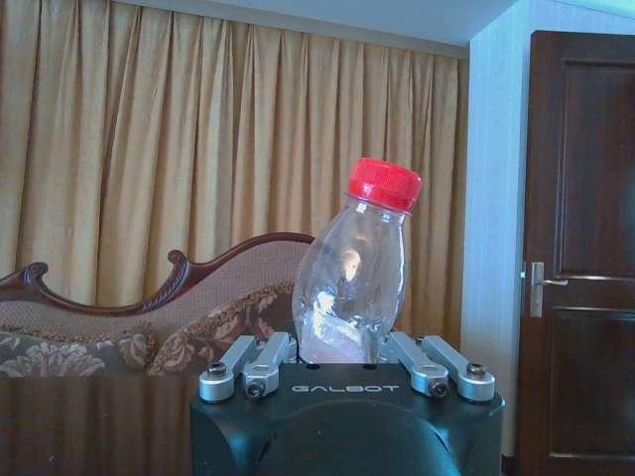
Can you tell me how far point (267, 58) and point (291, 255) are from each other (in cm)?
133.5

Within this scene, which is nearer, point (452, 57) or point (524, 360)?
point (524, 360)

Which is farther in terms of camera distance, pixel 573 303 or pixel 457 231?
pixel 457 231

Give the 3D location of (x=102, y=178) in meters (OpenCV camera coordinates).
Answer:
(-1.177, -0.347, 2.152)

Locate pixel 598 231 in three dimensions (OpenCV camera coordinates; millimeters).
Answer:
(1242, -37, 1677)

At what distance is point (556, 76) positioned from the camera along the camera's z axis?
66.51 inches

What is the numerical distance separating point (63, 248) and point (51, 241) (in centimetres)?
7.4

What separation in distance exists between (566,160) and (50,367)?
220.9 centimetres

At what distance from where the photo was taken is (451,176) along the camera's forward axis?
8.680 ft

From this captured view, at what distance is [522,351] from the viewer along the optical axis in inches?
66.12

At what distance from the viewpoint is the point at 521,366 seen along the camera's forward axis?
168.1 cm

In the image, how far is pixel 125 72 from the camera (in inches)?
86.19

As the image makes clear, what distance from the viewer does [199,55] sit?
2278 millimetres

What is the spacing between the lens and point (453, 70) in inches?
105.24

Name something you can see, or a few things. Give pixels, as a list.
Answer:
- bottle (355,273)

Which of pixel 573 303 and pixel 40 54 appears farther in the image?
pixel 40 54

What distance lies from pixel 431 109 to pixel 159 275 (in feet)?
6.725

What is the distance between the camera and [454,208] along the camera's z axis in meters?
2.653
